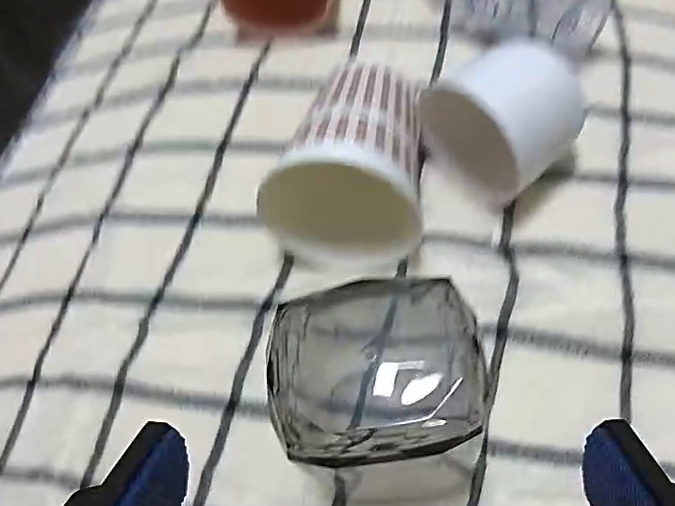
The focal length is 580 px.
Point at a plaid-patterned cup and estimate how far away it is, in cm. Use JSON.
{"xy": [341, 193], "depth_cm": 24.5}
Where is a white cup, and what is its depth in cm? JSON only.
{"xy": [504, 117], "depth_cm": 24.4}
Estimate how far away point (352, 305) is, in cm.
17.2
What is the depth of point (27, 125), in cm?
37.0
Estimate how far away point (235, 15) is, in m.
0.36
